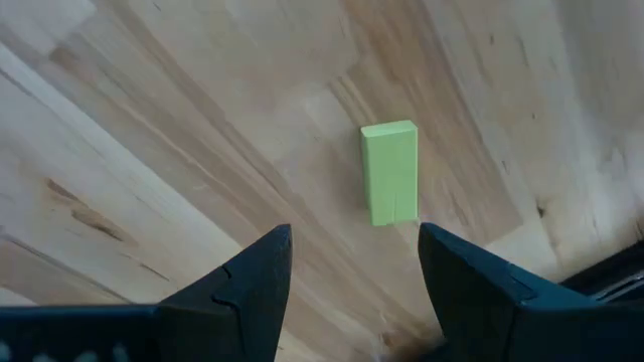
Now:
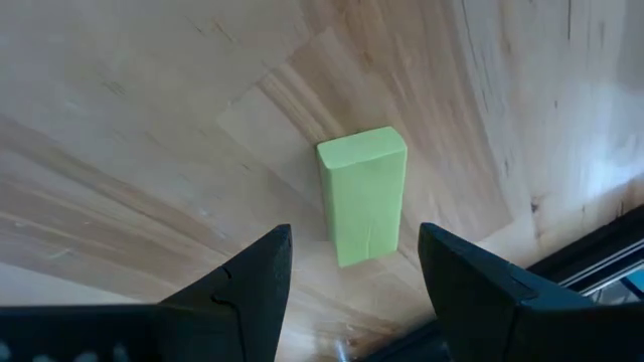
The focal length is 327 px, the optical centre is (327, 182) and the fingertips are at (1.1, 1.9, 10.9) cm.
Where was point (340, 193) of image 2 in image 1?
[374, 160]
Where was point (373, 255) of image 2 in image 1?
[398, 219]
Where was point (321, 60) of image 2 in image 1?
[365, 74]
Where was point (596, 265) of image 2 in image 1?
[618, 286]
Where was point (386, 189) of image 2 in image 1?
[405, 158]
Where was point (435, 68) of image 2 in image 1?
[436, 83]
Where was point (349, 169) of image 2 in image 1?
[379, 139]
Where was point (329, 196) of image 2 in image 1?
[366, 159]
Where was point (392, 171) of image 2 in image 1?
[408, 145]
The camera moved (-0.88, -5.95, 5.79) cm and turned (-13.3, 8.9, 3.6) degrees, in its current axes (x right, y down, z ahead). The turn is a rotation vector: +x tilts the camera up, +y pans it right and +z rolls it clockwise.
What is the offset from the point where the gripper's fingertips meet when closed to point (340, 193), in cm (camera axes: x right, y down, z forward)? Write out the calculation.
Match in image 1: (374, 160)
Lens distortion: small
With the camera's turn undone = (374, 160) rotated by (13.3, -8.9, -3.6) degrees = (320, 80)
Shift in y = 80 - 193 = -113 px
Pixels from centre = 80 - 182 = -102 px
Depth = (focal length · move down - pixels from centre · move ahead) / shift = (327 · (-5.95) - (-102) · 5.79) / (-113) = (-1945.65 - (-590.58)) / (-113) = -1355.07 / (-113) = 12.0 cm
Right of the camera = (x - centre x) · depth / focal length = (340 - 327) · 12.0 / 327 = 0.5 cm
Down from the camera = (y - centre y) · depth / focal length = (193 - 182) · 12.0 / 327 = 0.4 cm
Offset = (right, down, depth) - fingertips = (0.5, 0.4, 12.0) - (1.1, 1.9, 10.9) = (-0.6, -1.5, 1.1) cm
Between the fingers? no
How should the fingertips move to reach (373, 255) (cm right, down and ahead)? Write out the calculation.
Match in image 1: (398, 219)
Lens distortion: small
With the camera's turn undone = (398, 219) rotated by (13.3, -8.9, -3.6) degrees = (346, 140)
Shift in y = 140 - 255 = -115 px
Pixels from centre = 140 - 182 = -42 px
Depth = (focal length · move down - pixels from centre · move ahead) / shift = (327 · (-5.95) - (-42) · 5.79) / (-115) = (-1945.65 - (-243.18)) / (-115) = -1702.47 / (-115) = 14.8 cm
Right of the camera = (x - centre x) · depth / focal length = (373 - 327) · 14.8 / 327 = 2.1 cm
Down from the camera = (y - centre y) · depth / focal length = (255 - 182) · 14.8 / 327 = 3.3 cm
Offset = (right, down, depth) - fingertips = (2.1, 3.3, 14.8) - (1.1, 1.9, 10.9) = (1.0, 1.4, 3.9) cm
Between the fingers? no
